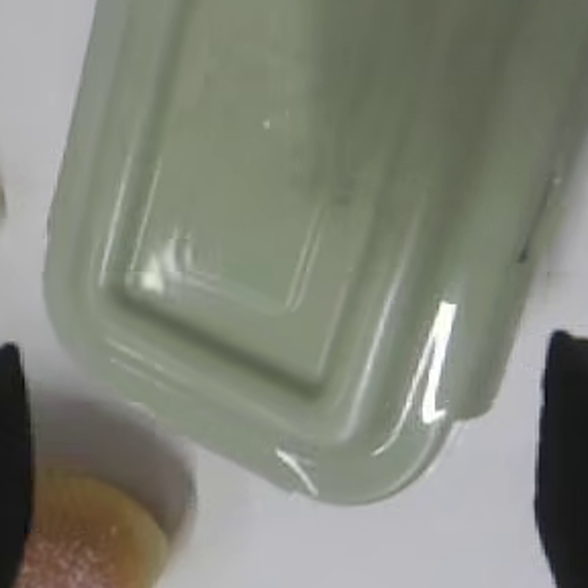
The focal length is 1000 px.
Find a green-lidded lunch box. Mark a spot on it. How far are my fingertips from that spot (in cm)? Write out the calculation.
Where the fingertips would meet: at (280, 411), depth: about 12.1 cm
Green-lidded lunch box: at (364, 13), depth: about 18.2 cm
Ahead = object depth - fingertip depth = 18.2 - 12.1 = 6.1 cm
Right of the fingertips: about 1.5 cm
Down from the fingertips: about -6.0 cm
Total distance = sqrt(ahead^2 + right^2 + down^2) = sqrt(6.1^2 + 1.5^2 + (-6.0)^2) = 8.7 cm
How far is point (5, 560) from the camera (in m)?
0.11
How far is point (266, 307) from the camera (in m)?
0.20
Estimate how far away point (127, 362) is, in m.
0.21
